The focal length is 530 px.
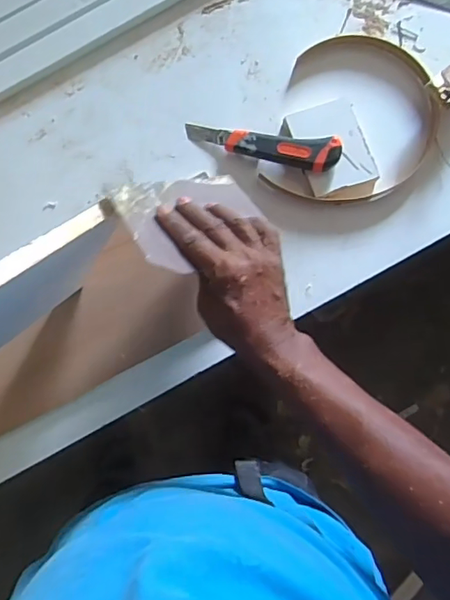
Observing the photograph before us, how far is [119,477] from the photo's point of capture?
133.2cm

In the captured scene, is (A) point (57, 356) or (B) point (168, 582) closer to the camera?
(B) point (168, 582)

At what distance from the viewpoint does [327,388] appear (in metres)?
0.449

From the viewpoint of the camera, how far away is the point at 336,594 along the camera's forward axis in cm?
36.5

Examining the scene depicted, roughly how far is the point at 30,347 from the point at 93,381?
0.277ft

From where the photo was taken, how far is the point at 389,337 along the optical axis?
142.8 centimetres

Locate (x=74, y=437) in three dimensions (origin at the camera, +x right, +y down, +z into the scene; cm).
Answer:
(-17.4, 15.7, 61.8)

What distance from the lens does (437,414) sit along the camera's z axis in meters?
1.421

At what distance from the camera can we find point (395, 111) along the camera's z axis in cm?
64.4

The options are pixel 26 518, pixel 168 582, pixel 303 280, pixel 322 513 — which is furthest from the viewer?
pixel 26 518

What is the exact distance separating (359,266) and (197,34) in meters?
0.367

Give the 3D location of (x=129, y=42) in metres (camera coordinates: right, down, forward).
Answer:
(-0.126, -0.343, 0.661)

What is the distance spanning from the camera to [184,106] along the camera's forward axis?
2.158 feet

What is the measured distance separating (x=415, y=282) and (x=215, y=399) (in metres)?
0.612

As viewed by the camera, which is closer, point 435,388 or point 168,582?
point 168,582

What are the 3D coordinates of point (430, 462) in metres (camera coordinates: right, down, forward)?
(0.148, 0.116, 0.413)

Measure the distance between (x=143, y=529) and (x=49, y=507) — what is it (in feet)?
3.631

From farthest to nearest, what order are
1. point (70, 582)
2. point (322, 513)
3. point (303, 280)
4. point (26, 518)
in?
1. point (26, 518)
2. point (303, 280)
3. point (322, 513)
4. point (70, 582)

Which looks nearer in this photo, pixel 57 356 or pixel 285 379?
pixel 285 379

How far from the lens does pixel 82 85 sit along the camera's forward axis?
655 millimetres

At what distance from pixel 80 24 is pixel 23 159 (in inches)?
7.73

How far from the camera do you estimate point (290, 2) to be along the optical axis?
0.671 metres

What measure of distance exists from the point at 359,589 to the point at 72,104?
23.41 inches
